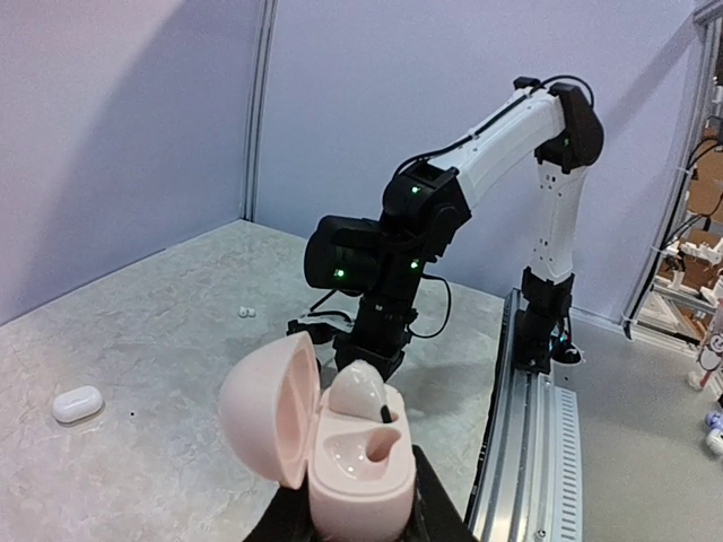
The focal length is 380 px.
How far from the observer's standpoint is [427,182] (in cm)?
36.3

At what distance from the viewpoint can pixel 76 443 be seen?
313mm

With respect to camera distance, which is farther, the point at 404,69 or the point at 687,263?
the point at 687,263

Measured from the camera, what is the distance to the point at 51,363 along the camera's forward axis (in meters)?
0.405

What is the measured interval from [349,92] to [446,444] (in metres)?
0.763

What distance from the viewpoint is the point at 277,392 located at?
2.70 inches

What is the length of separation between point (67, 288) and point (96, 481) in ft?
1.433

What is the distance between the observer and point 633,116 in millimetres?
617

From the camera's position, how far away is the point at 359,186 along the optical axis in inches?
35.96

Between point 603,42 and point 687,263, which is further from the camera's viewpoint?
point 687,263

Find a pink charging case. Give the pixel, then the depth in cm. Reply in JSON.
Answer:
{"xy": [359, 457], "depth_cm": 7.2}

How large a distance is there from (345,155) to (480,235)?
1.218ft

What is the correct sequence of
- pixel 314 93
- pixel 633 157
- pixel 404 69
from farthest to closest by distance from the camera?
pixel 314 93
pixel 404 69
pixel 633 157

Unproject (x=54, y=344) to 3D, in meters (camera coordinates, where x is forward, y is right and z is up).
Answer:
(0.436, -0.447, -0.118)

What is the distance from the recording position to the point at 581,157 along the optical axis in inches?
16.41

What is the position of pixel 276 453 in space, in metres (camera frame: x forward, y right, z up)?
(0.063, -0.015, -0.034)

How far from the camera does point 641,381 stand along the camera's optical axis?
564mm

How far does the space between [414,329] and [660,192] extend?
2.008 feet
